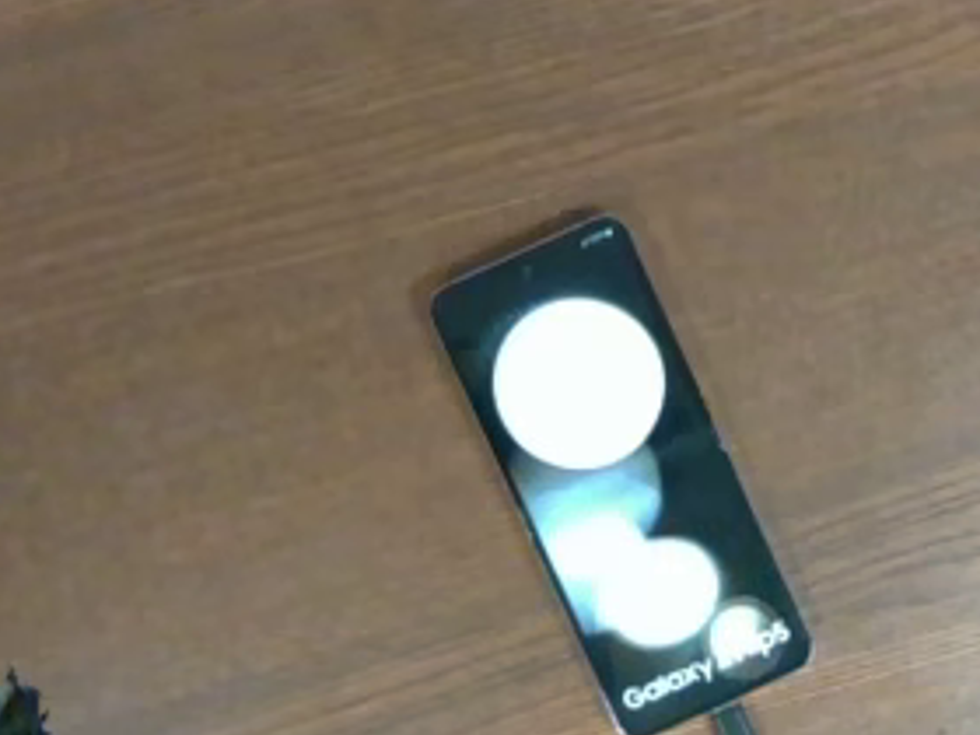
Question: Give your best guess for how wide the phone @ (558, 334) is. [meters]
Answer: about 0.070m

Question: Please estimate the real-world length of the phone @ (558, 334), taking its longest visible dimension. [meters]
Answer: about 0.167m

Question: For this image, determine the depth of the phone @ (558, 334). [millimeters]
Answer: about 377mm

